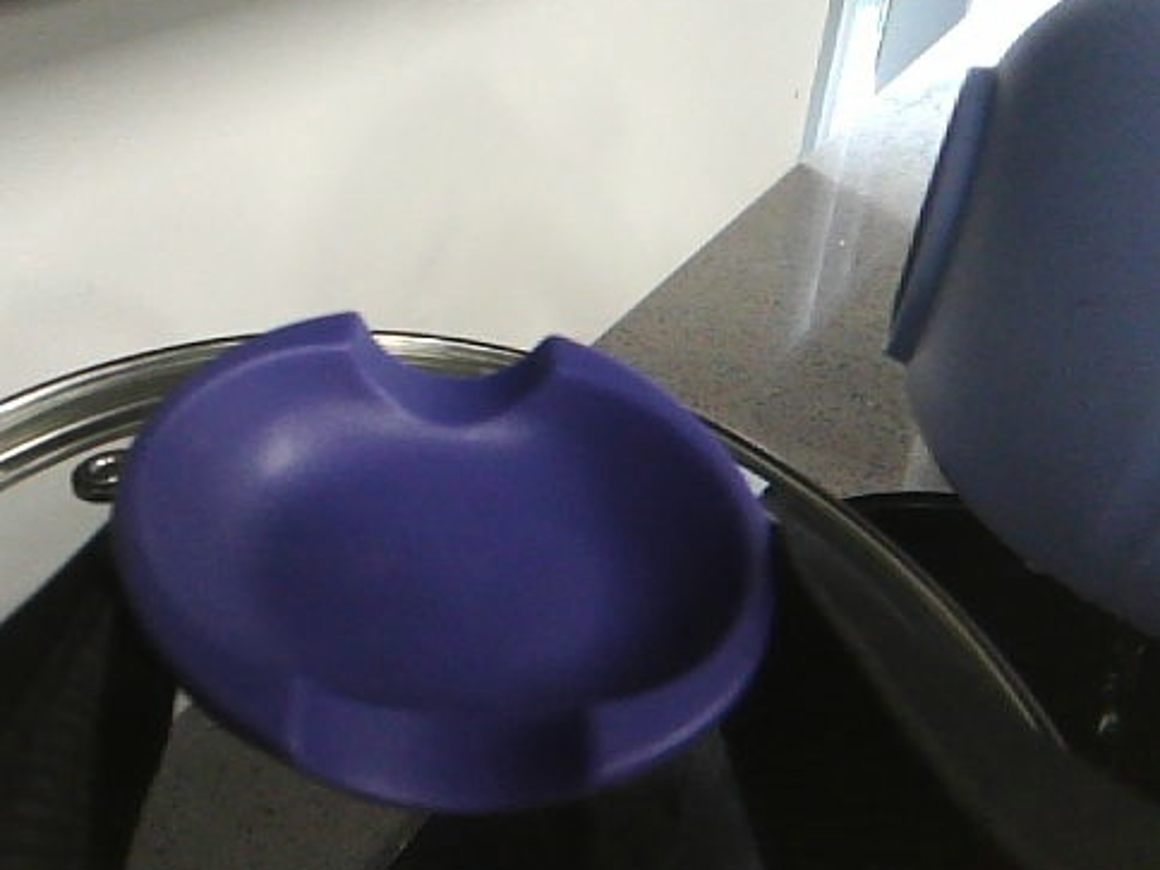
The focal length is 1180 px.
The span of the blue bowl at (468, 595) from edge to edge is 2.2 inches.
